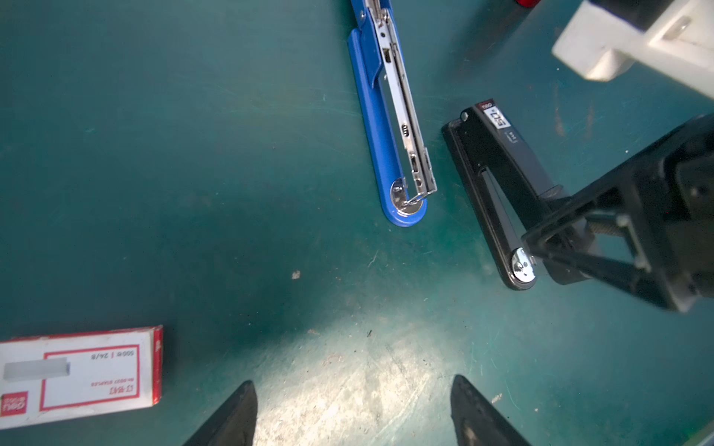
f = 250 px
The sideways and vertical offset from the gripper's axis to the blue stapler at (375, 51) is 0.7 in to the right and 4.7 in up.
Lining my fingers up with the box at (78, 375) takes a sideways move of 5.5 in to the left.
From the look of it, the blue stapler is 7.0 in from the camera.
The axial distance from the jaws to the box is 1.0 in.
